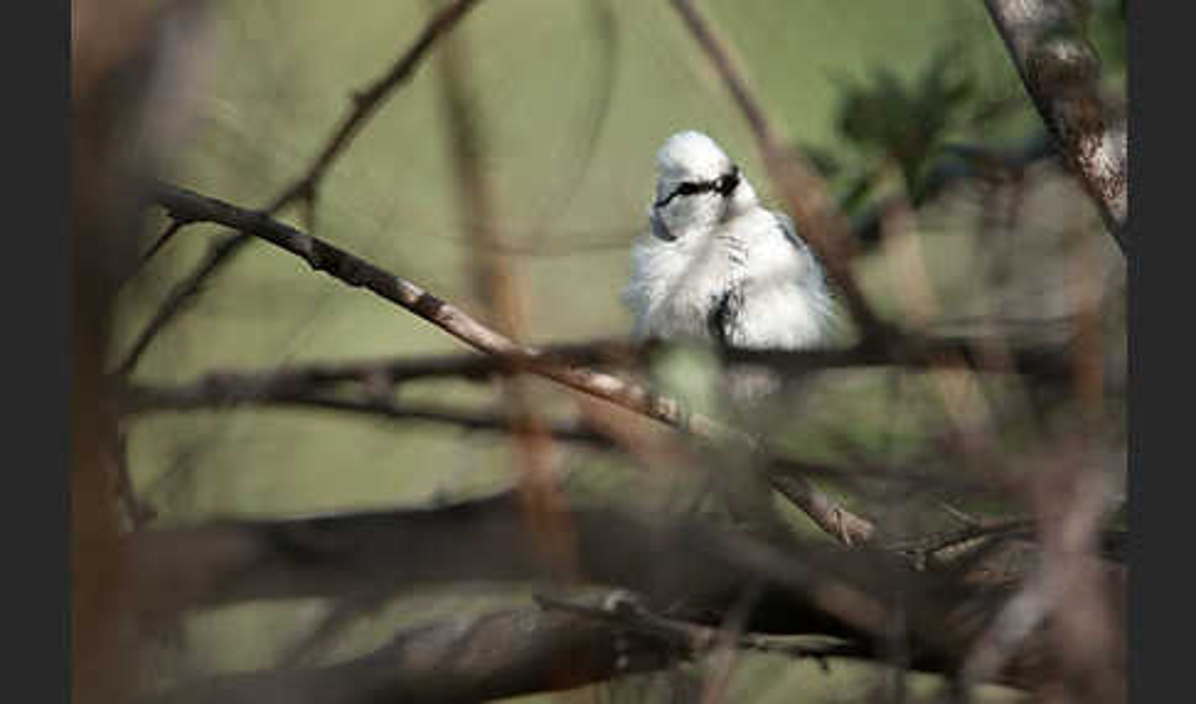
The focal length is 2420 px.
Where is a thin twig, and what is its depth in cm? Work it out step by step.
Location: (481, 333)
Edges: (161, 185), (869, 525)
Size in pixels = √((869 - 161)² + (525 - 185)²) = 785 px
Real size ≈ 22.0 cm
Depth = focal length × real size / size in pixels = 2420 × 22.0 / 785 = 67.8 cm
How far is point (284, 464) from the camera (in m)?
0.685
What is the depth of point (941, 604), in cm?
60.8
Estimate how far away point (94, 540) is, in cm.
61.8
